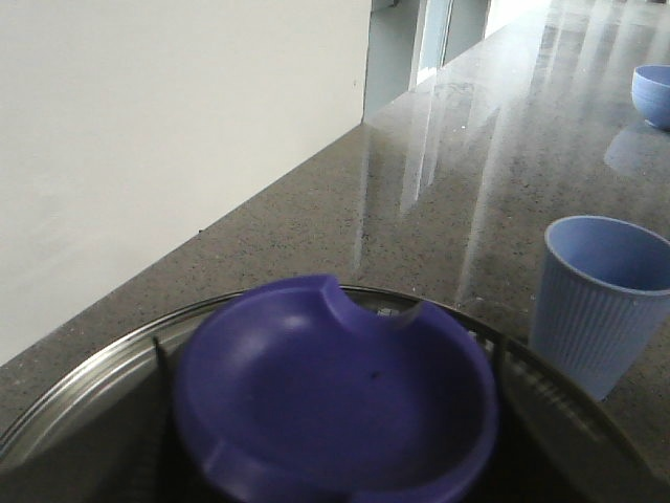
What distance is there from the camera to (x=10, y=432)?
146mm

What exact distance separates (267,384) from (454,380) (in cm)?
3.3

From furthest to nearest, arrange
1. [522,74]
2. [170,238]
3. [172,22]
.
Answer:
1. [522,74]
2. [170,238]
3. [172,22]

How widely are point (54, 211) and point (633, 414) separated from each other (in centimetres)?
40.0

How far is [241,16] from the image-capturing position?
0.459 metres

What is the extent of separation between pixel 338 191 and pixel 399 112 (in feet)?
0.916

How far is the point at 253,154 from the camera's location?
0.541 m

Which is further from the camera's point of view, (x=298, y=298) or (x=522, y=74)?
(x=522, y=74)

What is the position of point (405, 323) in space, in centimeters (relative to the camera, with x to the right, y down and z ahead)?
(1.3, 1.8, 9.9)

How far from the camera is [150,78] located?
38.7 cm

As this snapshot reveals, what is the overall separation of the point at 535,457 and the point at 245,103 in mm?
472

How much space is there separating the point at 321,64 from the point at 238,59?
16.4cm

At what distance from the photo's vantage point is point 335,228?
0.510 meters

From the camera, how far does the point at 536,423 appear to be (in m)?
0.075

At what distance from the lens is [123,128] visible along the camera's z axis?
376mm

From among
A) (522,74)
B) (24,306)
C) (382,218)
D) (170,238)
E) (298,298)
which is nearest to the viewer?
(298,298)

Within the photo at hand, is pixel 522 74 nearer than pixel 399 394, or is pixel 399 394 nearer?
pixel 399 394

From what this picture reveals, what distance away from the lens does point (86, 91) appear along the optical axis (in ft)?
1.121

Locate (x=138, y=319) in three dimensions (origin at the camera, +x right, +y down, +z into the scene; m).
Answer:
(-0.145, 0.065, 0.381)

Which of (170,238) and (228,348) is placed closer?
(228,348)

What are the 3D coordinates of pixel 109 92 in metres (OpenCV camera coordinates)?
(-0.156, -0.095, 0.358)

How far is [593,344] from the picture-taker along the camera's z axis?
30.9 cm

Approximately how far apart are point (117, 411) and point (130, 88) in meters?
0.342
